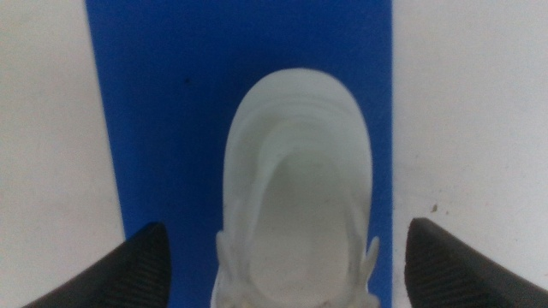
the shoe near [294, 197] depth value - 12.7 cm
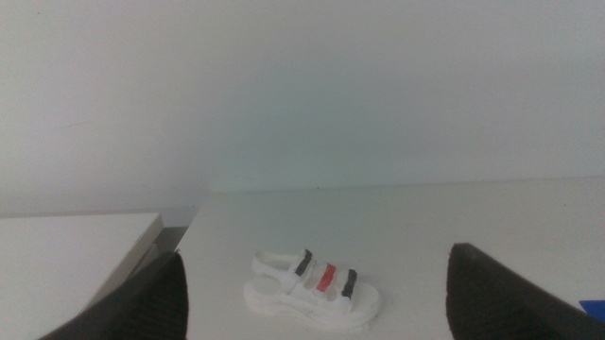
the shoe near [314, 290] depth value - 38.0 cm
